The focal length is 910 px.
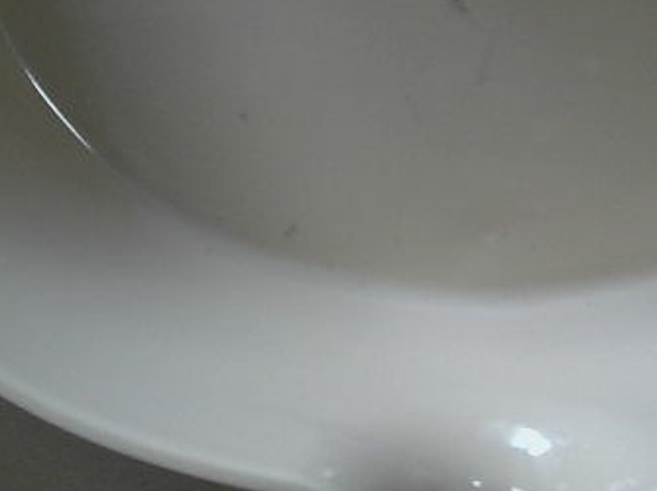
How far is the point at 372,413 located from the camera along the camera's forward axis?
0.157 metres

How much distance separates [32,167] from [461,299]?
84 mm

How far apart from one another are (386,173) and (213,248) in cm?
3.7

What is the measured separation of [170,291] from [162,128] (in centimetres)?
3.2

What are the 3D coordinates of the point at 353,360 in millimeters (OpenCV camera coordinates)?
(4, 21, 166)

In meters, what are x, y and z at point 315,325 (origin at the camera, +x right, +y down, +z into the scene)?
(-0.002, 0.015, 0.172)

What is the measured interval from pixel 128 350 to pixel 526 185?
0.078 m

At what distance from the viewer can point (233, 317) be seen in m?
0.171

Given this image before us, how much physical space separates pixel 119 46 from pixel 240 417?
2.99 inches

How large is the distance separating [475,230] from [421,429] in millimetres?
41

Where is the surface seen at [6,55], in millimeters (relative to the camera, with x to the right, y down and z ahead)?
(-61, -36, 185)

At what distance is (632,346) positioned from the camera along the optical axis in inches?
6.28

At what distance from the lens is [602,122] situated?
0.167 m

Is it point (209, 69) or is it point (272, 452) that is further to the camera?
point (209, 69)

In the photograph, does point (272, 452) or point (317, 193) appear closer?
point (272, 452)

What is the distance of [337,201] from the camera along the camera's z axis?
0.178 metres

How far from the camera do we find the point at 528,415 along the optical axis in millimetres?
154

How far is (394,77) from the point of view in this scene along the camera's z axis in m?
0.172

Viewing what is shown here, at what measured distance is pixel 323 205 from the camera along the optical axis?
178 mm

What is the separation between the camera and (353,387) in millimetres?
161

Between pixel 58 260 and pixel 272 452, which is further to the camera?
pixel 58 260
